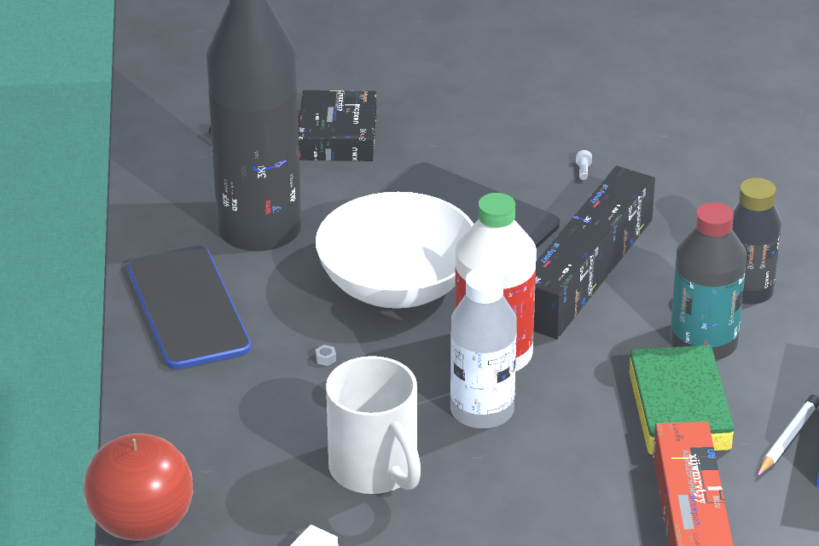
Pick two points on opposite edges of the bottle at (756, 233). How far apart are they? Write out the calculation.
Physical size ≈ 11.4 cm
Endpoints: (756, 177), (756, 303)
Size in pixels = 303 - 177 = 126 px
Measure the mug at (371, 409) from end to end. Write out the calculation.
Physical size ≈ 10.8 cm
Endpoints: (369, 357), (375, 493)
Size in pixels = √((375 - 369)² + (493 - 357)²) = 136 px
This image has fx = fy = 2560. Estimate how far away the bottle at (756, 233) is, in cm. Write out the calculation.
Depth = focal length · physical size / size in pixels = 2560 · 11.4 / 126 = 231.6 cm
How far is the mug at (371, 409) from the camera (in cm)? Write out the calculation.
Depth = focal length · physical size / size in pixels = 2560 · 10.8 / 136 = 203.3 cm
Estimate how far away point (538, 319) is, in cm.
217.2
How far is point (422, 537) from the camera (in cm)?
198.6
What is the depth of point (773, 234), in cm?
217.1
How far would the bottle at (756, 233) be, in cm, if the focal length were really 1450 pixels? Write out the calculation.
Depth = focal length · physical size / size in pixels = 1450 · 11.4 / 126 = 131.2 cm
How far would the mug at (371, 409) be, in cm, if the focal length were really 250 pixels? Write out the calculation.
Depth = focal length · physical size / size in pixels = 250 · 10.8 / 136 = 19.9 cm
